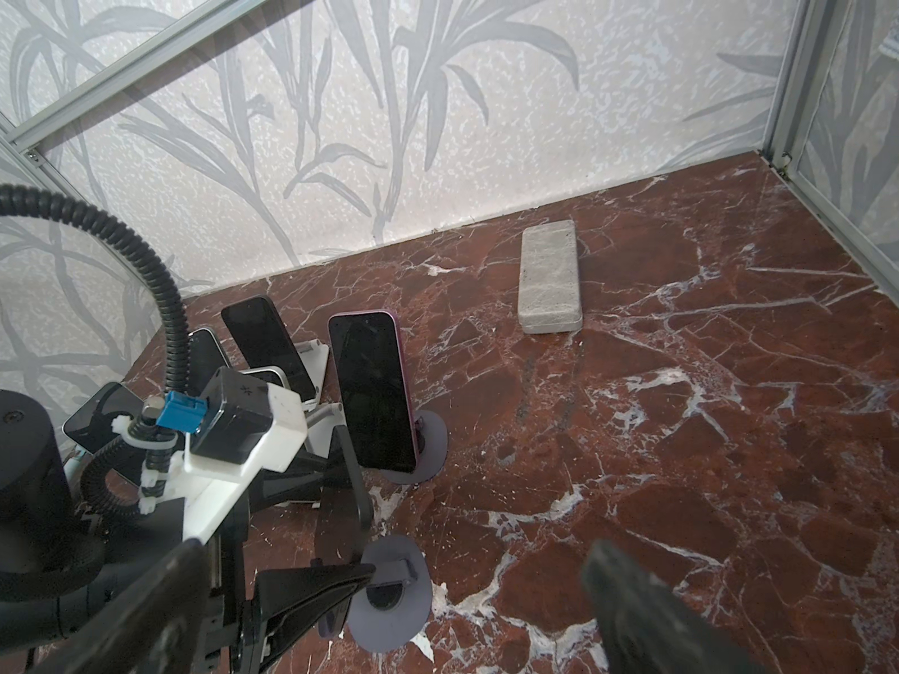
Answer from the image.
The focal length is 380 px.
fingertip advance needed to reach the purple phone @ [375, 392] (centimeters) ... 22.9
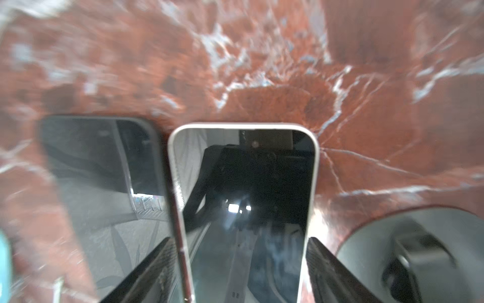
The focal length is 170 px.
fingertip advance needed to reach the black phone @ [104, 183] (centimeters) ... 1.6
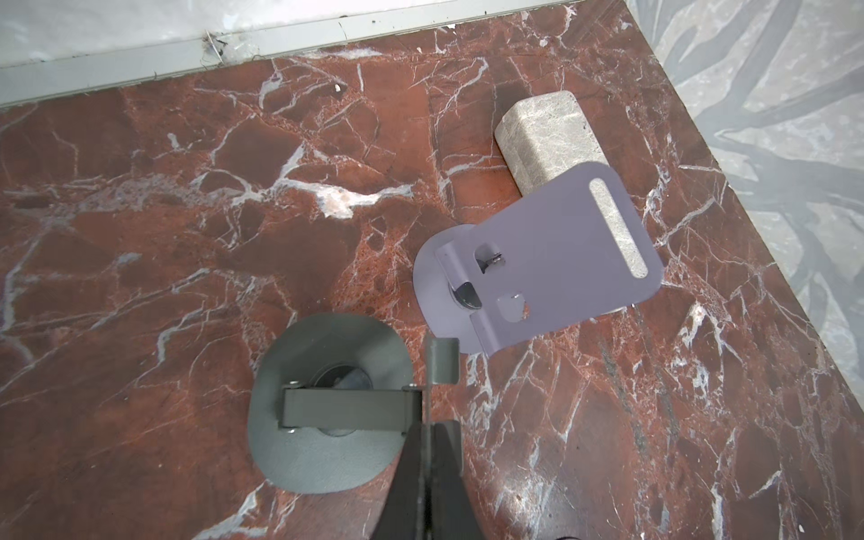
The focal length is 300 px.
fingertip advance needed to reach the stone block @ [547, 135] (centimeters) ... 17.9
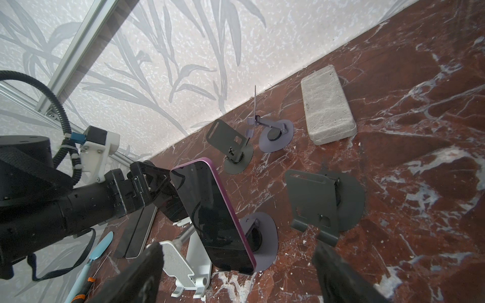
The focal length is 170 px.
fingertip advance needed to reach the lavender phone stand @ [265, 236] (centimeters) ... 12.2
